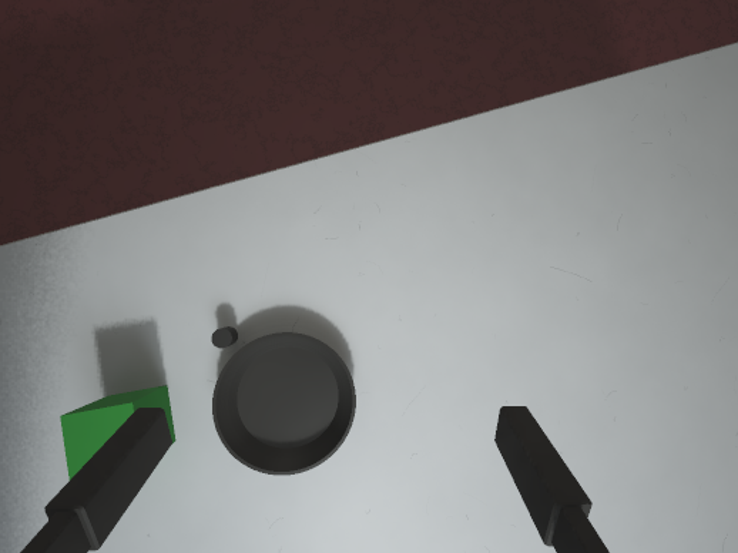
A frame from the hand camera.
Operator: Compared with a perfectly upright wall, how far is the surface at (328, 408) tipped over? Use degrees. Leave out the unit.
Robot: 88
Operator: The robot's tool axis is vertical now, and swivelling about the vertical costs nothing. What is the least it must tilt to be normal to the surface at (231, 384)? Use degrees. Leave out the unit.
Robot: 52
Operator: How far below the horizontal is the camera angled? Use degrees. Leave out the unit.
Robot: 83
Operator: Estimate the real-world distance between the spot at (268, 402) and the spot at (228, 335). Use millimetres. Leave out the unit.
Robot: 67
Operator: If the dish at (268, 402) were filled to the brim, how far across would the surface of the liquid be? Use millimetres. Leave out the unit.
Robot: 109
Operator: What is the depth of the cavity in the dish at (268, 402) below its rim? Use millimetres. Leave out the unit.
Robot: 16
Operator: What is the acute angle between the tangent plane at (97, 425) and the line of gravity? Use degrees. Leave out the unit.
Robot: 90
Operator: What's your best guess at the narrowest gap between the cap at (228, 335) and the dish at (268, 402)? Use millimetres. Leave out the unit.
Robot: 8
